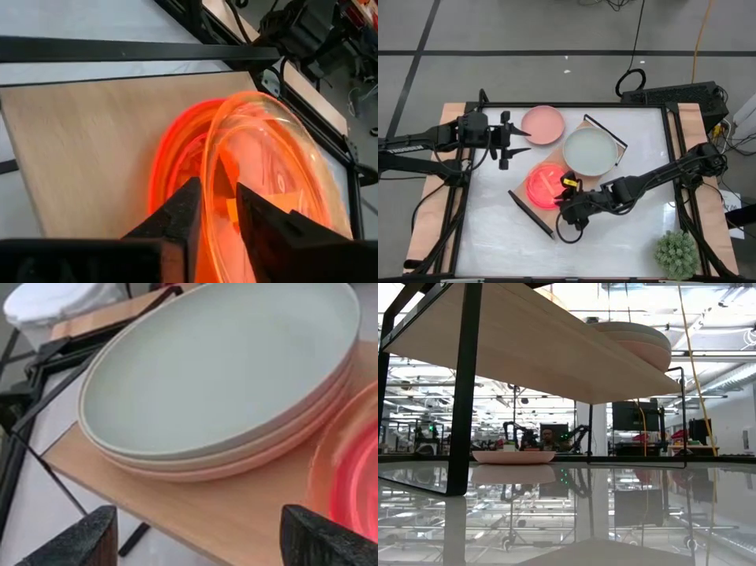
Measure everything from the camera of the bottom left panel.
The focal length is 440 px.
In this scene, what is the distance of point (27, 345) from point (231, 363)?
8.440ft

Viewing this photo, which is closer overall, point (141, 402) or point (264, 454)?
point (264, 454)

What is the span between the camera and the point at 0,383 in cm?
243.8

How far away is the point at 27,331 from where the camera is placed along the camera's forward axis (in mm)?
1605

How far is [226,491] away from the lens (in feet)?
0.872

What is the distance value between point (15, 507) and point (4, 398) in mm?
204

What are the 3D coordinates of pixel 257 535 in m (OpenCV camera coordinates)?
(0.037, 0.060, 0.239)

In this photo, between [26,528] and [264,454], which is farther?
[26,528]

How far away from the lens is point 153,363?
360mm

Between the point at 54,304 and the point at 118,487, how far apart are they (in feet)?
4.518

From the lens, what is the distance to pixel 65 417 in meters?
0.635

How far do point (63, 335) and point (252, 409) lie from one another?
0.599 m

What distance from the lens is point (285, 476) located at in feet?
0.859

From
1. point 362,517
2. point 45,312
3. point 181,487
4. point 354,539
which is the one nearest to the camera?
point 354,539

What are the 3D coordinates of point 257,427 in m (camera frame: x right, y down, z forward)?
(0.035, 0.002, 0.229)

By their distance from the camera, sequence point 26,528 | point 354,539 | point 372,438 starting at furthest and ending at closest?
point 26,528
point 372,438
point 354,539

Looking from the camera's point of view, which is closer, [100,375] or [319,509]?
[319,509]

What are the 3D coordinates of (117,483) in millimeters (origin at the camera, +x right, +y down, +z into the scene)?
(-49, 40, 299)

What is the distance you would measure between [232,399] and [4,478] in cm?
37.3

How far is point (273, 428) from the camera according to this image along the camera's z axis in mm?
237

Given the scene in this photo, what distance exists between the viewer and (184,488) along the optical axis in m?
0.278

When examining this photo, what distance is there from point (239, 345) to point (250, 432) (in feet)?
0.431

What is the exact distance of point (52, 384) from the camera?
2.312ft
